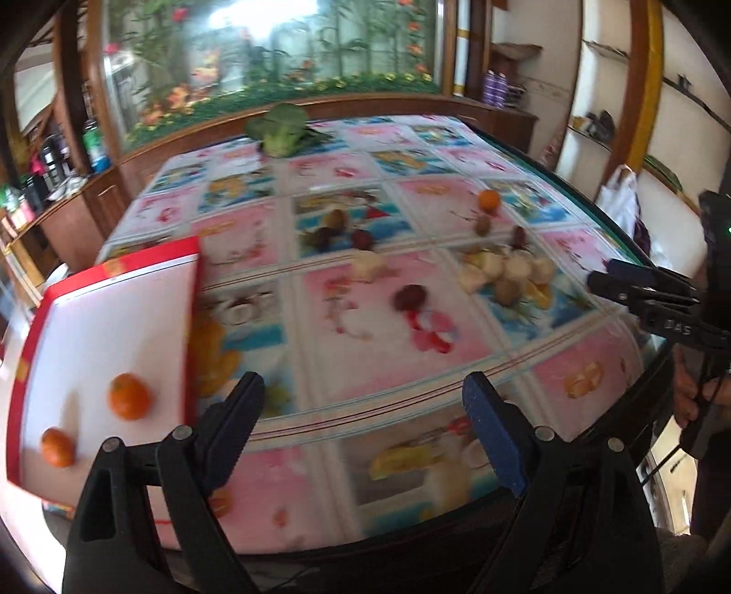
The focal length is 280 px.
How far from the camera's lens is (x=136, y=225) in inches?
12.73

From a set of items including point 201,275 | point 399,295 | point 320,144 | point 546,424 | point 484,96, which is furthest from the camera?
point 484,96

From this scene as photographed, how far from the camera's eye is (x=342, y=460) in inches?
5.70

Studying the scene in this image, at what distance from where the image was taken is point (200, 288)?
0.233 meters

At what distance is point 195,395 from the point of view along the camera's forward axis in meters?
0.165

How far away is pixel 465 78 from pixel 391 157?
1470mm

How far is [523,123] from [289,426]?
185.9 centimetres

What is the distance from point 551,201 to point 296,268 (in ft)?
1.341

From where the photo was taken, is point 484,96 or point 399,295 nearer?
point 399,295

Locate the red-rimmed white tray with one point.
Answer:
(114,329)

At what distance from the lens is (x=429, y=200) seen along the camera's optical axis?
0.337 metres

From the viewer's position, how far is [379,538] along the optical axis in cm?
11.1

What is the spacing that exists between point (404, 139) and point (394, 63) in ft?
3.486

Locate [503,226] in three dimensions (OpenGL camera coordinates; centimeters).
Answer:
(17.2, 9.1, -30.5)

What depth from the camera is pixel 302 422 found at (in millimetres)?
161

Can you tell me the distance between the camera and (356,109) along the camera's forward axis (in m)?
1.136

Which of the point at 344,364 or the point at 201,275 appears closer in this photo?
the point at 344,364

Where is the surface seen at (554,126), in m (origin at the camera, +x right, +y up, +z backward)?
(1.118, 1.015, -1.108)
